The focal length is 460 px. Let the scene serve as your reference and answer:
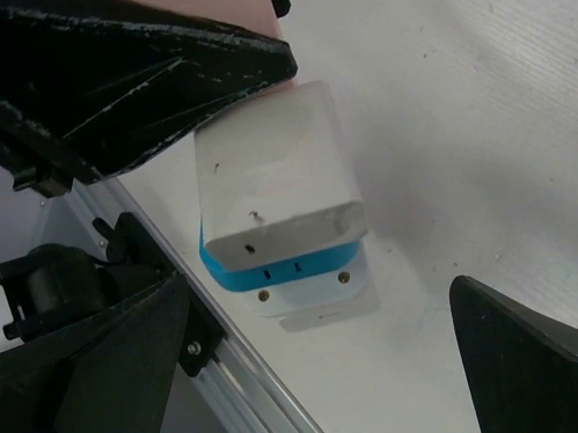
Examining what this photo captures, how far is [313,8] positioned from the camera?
1.216 feet

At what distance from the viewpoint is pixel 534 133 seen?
267 millimetres

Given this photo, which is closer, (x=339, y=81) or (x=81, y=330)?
(x=81, y=330)

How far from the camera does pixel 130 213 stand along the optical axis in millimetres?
535

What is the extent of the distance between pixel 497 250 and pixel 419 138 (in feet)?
0.305

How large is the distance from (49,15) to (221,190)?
0.222 ft

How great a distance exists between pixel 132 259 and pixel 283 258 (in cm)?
40.3

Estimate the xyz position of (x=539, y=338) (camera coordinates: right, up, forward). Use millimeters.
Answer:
(50, -24, 87)

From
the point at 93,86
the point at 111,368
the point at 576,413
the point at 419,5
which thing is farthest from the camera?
the point at 419,5

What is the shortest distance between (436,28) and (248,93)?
0.202m

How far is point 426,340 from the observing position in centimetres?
31.4

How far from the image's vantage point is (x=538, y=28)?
26.4 centimetres

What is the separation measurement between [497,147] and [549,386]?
0.230m

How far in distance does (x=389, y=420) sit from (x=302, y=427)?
0.086 meters

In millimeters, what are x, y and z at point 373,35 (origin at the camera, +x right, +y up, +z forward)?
(63, 134, 336)

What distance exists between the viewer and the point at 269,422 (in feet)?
1.342

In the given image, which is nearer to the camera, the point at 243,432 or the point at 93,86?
the point at 93,86

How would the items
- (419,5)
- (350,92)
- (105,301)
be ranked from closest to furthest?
(419,5) → (350,92) → (105,301)

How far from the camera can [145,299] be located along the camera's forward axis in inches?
4.74

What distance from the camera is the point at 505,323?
10.1 cm

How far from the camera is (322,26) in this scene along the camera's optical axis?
1.197 ft

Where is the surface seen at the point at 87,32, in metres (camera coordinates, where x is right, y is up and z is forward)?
(-0.055, 0.050, 0.129)

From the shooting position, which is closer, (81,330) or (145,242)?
(81,330)
